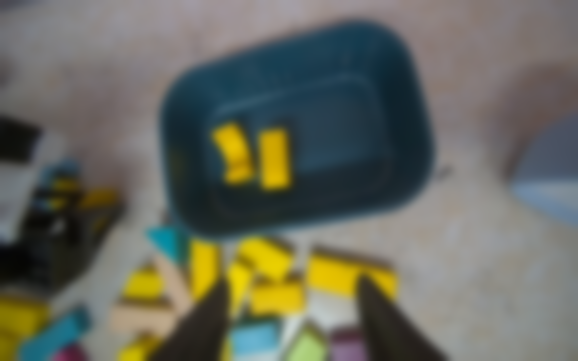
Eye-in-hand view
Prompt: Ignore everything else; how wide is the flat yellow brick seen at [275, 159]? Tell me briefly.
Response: Just about 0.031 metres.

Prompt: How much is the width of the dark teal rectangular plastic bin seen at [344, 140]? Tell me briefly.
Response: 0.165 metres

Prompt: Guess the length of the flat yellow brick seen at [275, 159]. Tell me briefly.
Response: I'd guess 0.058 metres.

